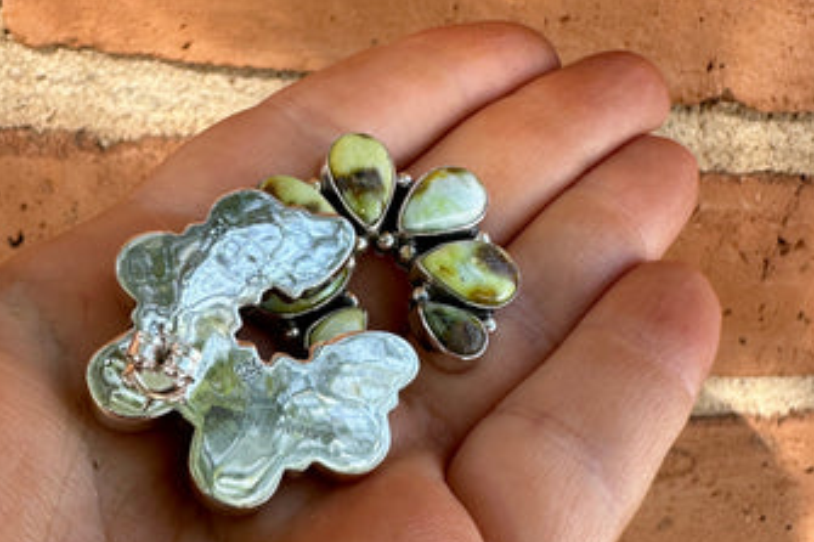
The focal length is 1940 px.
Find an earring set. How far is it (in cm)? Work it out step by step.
Location: (307, 309)
Opposite edges: (117, 426), (482, 207)
Apparent span = √((482 - 117)² + (426 - 207)²) = 426 px
Actual span ≈ 5.0 cm
Distance = focal length × actual span / apparent span = 1940 × 5.0 / 426 = 22.8 cm
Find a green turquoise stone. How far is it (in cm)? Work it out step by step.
Location: (472, 273)
Opposite edges: (419, 258), (518, 283)
Apparent span = √((518 - 419)² + (283 - 258)²) = 102 px
Actual span ≈ 1.2 cm
Distance = focal length × actual span / apparent span = 1940 × 1.2 / 102 = 22.8 cm
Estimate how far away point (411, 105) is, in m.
0.240
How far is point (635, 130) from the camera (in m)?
0.240
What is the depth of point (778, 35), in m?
0.258
